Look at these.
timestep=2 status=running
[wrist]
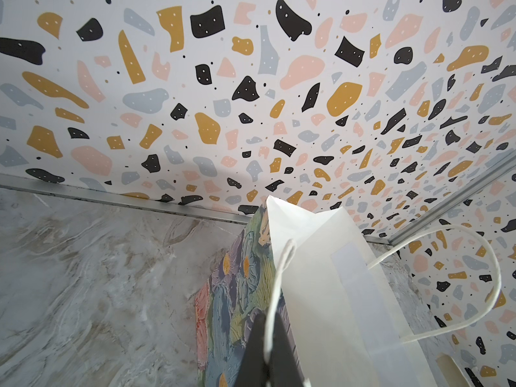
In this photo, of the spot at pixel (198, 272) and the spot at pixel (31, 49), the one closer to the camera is the spot at pixel (31, 49).
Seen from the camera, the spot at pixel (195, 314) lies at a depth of 36 centimeters.
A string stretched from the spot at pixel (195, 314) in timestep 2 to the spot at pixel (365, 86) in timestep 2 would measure 48 centimeters.
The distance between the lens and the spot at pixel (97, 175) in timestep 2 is 42 centimeters.
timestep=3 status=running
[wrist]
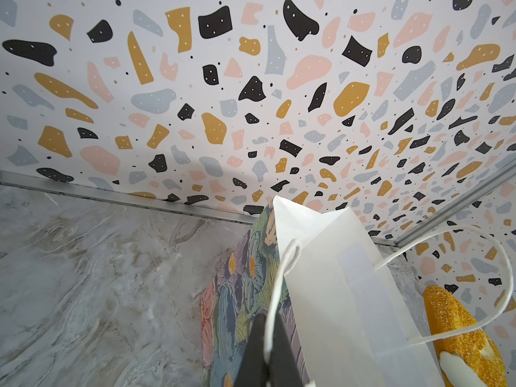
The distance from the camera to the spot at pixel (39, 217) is 35 centimeters.
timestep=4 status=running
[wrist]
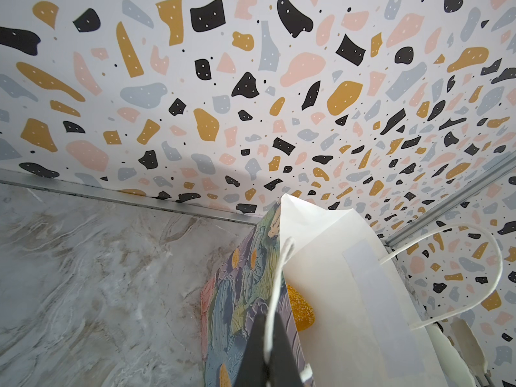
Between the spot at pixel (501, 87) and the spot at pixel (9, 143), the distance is 91 centimeters.
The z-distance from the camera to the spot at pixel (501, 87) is 45 centimeters.
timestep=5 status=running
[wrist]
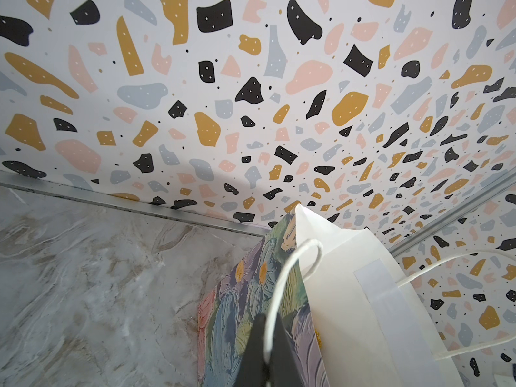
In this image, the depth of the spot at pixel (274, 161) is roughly 45 centimeters.
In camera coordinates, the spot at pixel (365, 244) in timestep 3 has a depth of 24 centimeters.
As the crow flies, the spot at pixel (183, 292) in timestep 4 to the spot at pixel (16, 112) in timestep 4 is 34 centimeters.
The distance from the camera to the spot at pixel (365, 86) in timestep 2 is 39 centimeters.
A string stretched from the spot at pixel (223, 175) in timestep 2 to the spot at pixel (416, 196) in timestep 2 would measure 63 centimeters.
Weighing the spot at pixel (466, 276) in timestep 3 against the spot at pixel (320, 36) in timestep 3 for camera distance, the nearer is the spot at pixel (320, 36) in timestep 3.
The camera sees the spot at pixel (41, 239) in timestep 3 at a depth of 33 centimeters.
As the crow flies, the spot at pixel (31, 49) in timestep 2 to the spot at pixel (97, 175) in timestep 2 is 19 centimeters.
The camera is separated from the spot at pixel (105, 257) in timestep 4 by 35 centimeters.
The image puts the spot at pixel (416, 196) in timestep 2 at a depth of 69 centimeters.
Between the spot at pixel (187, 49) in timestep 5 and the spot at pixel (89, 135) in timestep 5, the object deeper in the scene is the spot at pixel (89, 135) in timestep 5.
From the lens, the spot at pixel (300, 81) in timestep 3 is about 36 centimeters away.
